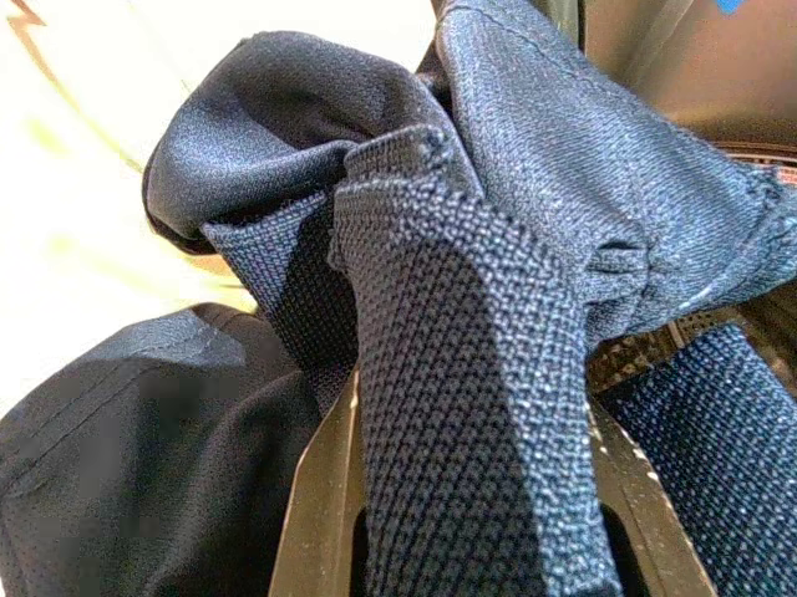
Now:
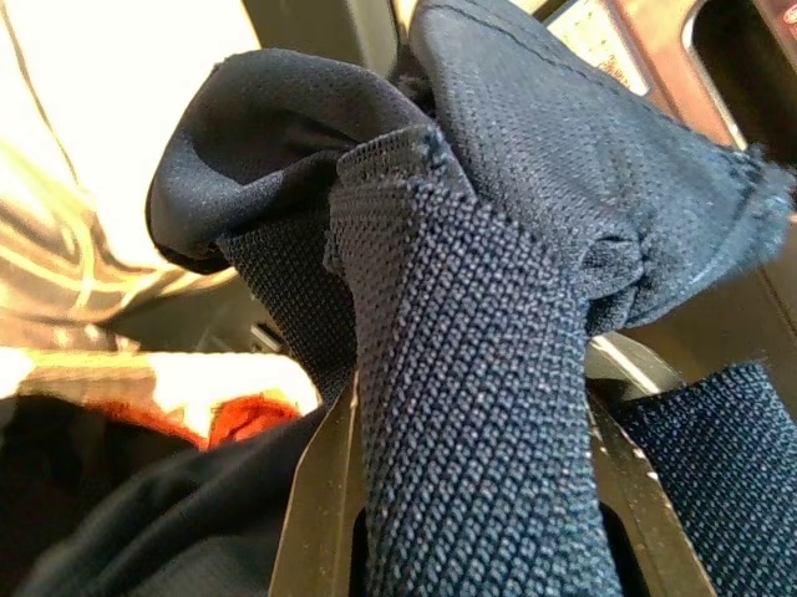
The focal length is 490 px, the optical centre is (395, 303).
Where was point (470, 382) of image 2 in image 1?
moved
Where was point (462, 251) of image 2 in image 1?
moved
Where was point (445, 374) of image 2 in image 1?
moved
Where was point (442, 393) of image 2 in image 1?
moved
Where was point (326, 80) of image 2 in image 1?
moved
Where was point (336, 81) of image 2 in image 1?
moved
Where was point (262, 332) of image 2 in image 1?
hidden
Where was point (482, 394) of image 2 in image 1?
moved
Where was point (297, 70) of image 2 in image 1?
moved
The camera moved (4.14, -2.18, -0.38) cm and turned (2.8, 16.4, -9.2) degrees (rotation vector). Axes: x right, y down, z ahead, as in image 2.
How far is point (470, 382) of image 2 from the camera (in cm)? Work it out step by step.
In image 1: it moved, so can't triangulate
Depth ≈ 6.1 cm
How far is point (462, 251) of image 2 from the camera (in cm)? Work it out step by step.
In image 1: it moved, so can't triangulate
Depth ≈ 6.4 cm
